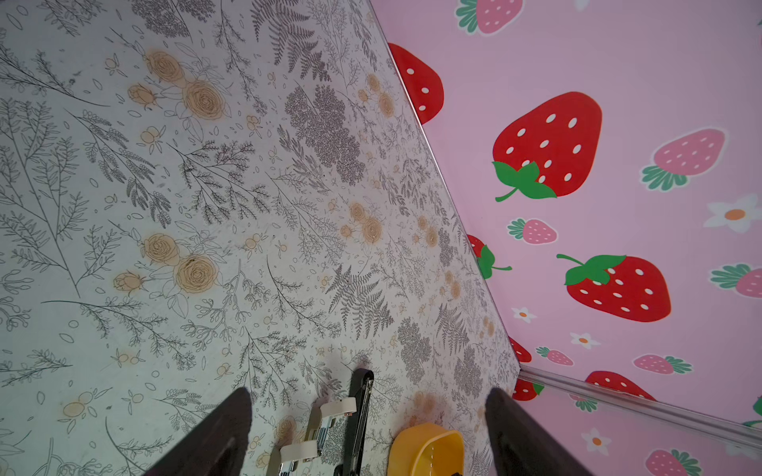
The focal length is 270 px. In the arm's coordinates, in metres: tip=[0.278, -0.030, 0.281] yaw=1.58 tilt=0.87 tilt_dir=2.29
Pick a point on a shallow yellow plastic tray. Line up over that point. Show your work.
Shallow yellow plastic tray: pixel (414, 460)
Going straight down, the gripper lands at: (202, 310)
Offset right in the image ≈ 0.286 m
Offset up in the image ≈ -0.247 m
Image right, in the arm's axes = (cos(yaw), sin(yaw)) = (cos(1.58), sin(1.58)) = (-0.009, 1.000)
Image up, in the arm's axes = (-sin(yaw), cos(yaw)) = (-1.000, -0.009)
Move = offset right × image right + offset up × image up = 0.286 × (-0.009, 1.000) + (-0.247) × (-1.000, -0.009) = (0.244, 0.288) m
Target = tip + move = (0.278, -0.030) + (0.244, 0.288) = (0.522, 0.258) m
Length of the move = √(0.244² + 0.288²) = 0.377 m
Lined up to begin with (within 0.02 m)? 0.377 ≥ 0.02, so no
